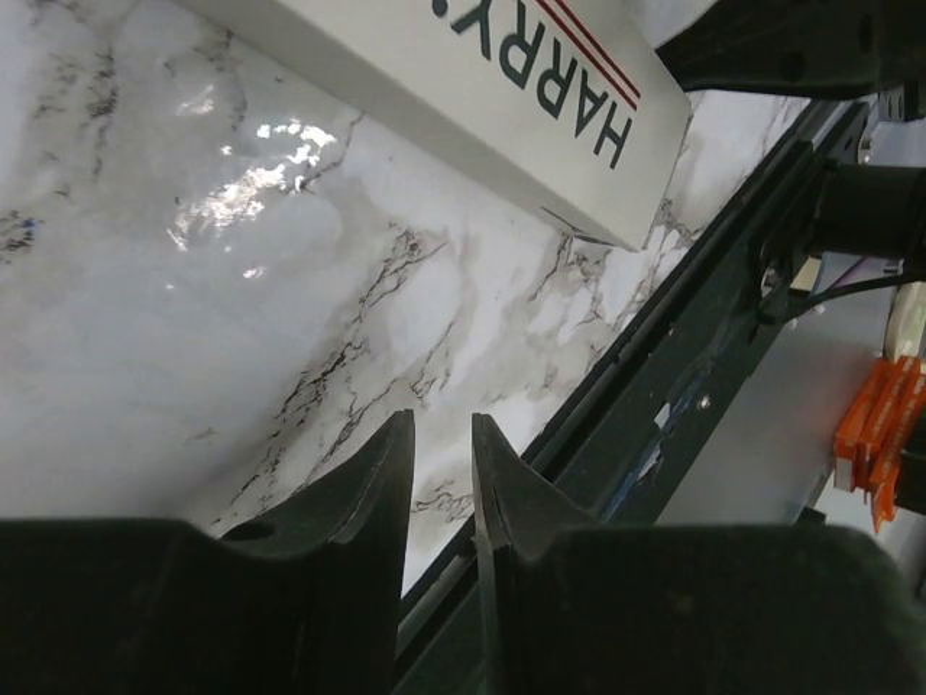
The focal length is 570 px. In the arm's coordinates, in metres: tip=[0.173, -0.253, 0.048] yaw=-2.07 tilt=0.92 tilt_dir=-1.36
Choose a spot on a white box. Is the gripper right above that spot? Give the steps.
White box: at (512, 90)
Where the gripper would land: (361, 388)
Error right in the picture: about 0.024 m
Error up in the picture: about 0.083 m
Picture right, in the arm's axes = (cos(yaw), sin(yaw)) = (cos(-2.07), sin(-2.07)) = (-0.479, -0.878)
Picture up, in the arm's axes = (-sin(yaw), cos(yaw)) = (0.878, -0.479)
Move = error right * picture right + error up * picture up = 0.024 * (-0.479, -0.878) + 0.083 * (0.878, -0.479) = (0.061, -0.061) m
Goal = tip + move = (0.173, -0.253) + (0.061, -0.061) = (0.234, -0.314) m
Length of the move = sqrt(0.061^2 + (-0.061)^2) = 0.086 m
Lined up (within 0.02 m)? 0.086 >= 0.02, so no
